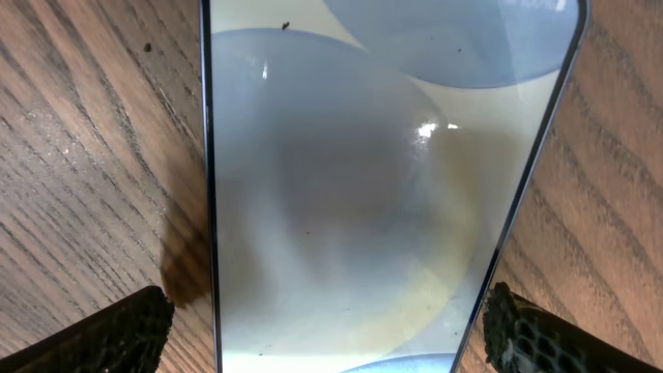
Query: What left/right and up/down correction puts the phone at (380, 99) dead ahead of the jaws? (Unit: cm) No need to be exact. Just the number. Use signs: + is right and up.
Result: 1, 6
